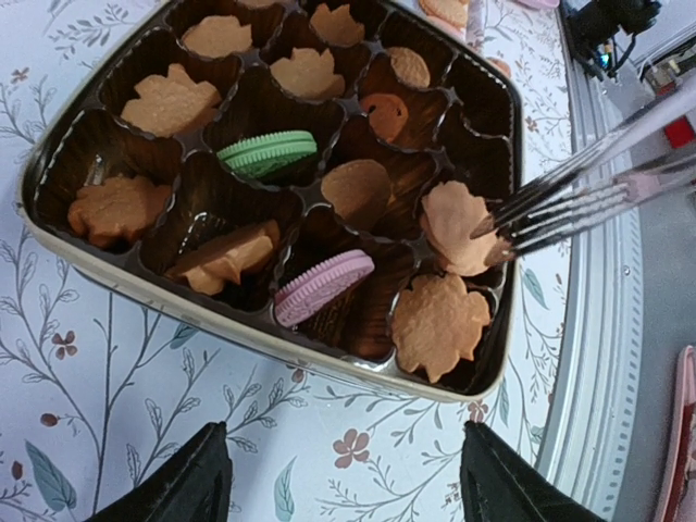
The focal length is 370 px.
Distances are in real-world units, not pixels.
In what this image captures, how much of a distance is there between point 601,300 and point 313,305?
265mm

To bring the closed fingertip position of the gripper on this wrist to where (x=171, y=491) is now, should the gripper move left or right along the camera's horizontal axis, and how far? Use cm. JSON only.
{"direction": "left", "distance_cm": 3.5}

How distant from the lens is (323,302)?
12.9 cm

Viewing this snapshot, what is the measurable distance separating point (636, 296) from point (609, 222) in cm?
8.0

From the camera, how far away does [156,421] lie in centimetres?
12.7

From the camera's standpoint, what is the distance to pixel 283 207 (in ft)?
0.41

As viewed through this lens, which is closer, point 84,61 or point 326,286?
point 326,286

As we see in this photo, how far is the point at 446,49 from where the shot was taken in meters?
0.17

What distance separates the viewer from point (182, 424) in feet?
0.43

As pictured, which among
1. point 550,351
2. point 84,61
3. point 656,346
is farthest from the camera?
point 656,346

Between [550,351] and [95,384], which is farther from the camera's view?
[550,351]

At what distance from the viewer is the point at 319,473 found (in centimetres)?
14.6

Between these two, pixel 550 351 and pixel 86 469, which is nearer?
pixel 86 469

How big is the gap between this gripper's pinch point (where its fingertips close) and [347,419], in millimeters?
68

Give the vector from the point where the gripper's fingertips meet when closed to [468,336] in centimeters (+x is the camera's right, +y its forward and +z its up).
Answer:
(4.3, 3.0, 2.4)

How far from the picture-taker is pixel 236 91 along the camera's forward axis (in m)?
0.12

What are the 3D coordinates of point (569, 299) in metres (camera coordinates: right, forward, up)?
(0.167, 0.240, -0.032)

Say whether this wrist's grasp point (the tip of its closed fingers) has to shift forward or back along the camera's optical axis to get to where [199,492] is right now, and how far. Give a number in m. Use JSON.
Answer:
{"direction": "back", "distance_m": 0.023}

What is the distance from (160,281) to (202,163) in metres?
0.04

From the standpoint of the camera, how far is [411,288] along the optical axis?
142mm

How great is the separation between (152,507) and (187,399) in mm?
87

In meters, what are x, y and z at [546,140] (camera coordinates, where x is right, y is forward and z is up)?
(0.178, 0.284, 0.102)

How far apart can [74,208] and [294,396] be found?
0.380ft

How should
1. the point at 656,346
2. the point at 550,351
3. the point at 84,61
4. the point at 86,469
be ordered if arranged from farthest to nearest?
the point at 656,346 → the point at 550,351 → the point at 84,61 → the point at 86,469

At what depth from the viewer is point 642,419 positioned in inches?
10.03

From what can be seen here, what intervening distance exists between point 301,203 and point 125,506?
0.10 m

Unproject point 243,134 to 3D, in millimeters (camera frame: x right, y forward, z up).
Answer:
(-39, 132, 46)
